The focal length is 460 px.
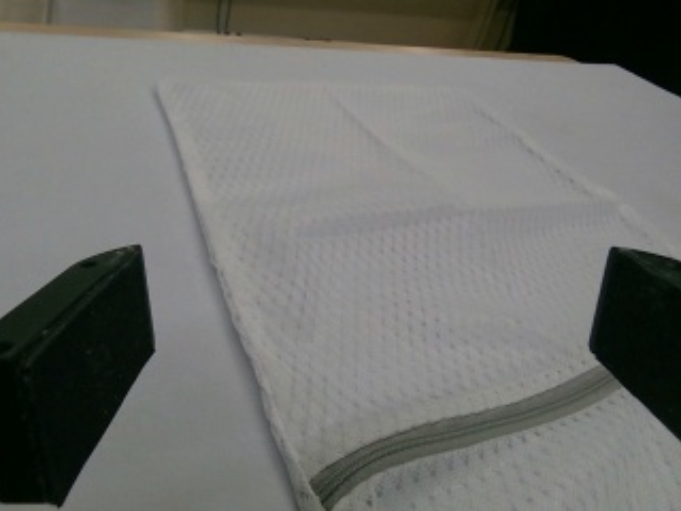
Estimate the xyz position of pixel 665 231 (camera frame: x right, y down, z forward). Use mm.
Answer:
(231, -17, 335)

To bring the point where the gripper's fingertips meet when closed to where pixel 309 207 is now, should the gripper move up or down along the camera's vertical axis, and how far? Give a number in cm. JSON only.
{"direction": "up", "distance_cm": 3.0}

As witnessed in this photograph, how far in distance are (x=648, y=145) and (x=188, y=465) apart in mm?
489

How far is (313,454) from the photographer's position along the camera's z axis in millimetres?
166

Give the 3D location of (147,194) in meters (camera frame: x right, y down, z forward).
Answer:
(-0.109, -0.034, 0.256)

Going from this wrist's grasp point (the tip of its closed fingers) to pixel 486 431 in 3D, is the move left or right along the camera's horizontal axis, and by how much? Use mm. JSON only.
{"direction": "right", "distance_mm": 53}

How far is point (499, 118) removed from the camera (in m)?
0.43

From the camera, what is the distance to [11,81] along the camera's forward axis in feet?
1.05

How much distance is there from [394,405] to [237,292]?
3.43 inches

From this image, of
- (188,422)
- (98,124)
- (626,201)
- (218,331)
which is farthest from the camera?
(626,201)

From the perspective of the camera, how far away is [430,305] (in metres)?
0.23

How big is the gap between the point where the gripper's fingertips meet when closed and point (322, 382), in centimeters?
9.3

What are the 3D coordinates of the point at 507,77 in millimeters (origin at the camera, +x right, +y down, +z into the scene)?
(187, -199, 524)

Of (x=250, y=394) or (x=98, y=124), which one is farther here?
(x=98, y=124)

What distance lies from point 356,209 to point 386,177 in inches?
1.84

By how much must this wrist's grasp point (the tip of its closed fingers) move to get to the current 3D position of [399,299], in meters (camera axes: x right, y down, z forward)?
(0.023, 0.020, 0.121)

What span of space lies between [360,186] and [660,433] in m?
0.20

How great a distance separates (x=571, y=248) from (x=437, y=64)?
30.2 cm

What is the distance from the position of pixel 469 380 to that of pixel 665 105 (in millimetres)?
530

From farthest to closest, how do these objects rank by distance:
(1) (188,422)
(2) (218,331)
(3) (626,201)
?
(3) (626,201) > (2) (218,331) > (1) (188,422)

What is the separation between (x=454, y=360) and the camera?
8.31 inches

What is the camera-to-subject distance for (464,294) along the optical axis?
244 millimetres

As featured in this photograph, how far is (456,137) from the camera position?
1.256ft

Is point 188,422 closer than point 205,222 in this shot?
Yes

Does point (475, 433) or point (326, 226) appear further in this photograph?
point (326, 226)

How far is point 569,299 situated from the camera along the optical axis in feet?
0.85

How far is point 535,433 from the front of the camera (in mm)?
191
